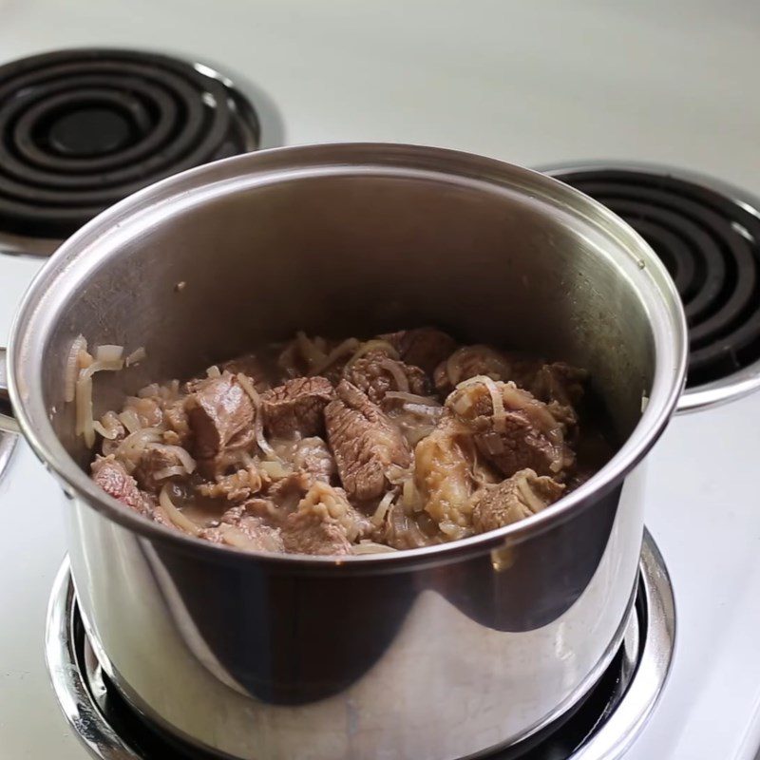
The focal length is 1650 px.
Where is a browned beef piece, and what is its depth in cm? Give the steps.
Position in the image: (513, 429)
Edges: (454, 390), (571, 467)
Size in the image = sqrt((571 - 454)^2 + (467 - 390)^2) = 140 px
Real size ≈ 5.0 cm
Depth = focal length * real size / size in the image = 1650 * 5.0 / 140 = 58.9 cm
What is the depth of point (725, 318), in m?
0.649
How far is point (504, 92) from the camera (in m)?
0.793
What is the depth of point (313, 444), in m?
0.623
